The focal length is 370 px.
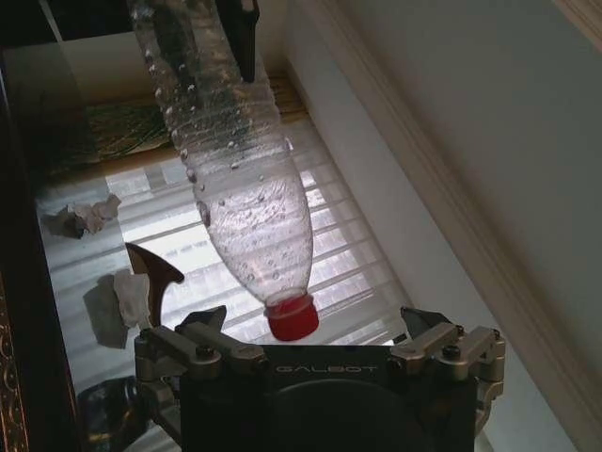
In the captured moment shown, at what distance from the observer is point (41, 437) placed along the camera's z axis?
22.5 centimetres

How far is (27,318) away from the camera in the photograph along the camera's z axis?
24.9 cm

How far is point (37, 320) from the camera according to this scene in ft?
0.818

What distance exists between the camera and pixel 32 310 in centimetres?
25.1

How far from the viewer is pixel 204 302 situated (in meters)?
2.091

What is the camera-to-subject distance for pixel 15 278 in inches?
10.12

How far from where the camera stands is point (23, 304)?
0.826 feet
